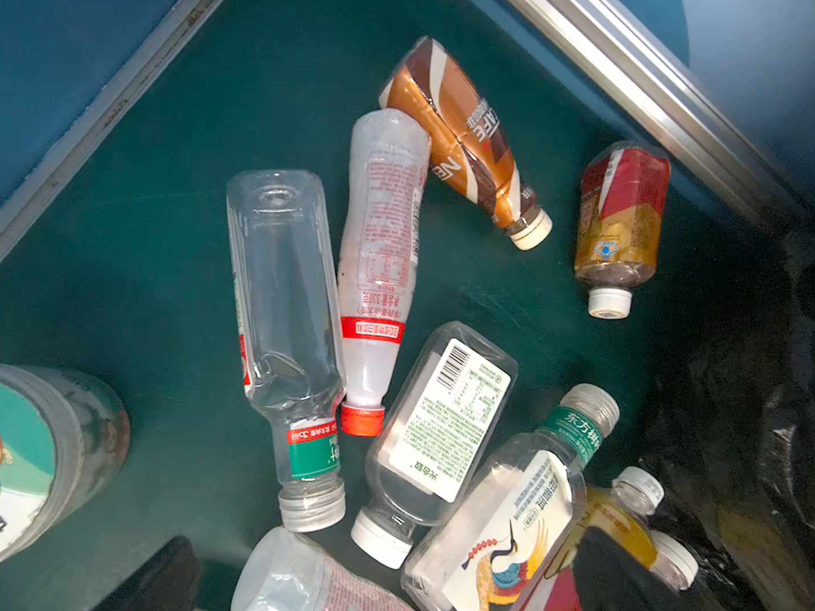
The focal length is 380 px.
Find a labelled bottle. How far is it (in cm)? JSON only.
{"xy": [287, 304], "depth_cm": 22.4}
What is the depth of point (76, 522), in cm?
23.7
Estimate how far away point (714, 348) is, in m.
0.28
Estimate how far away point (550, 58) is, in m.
0.35
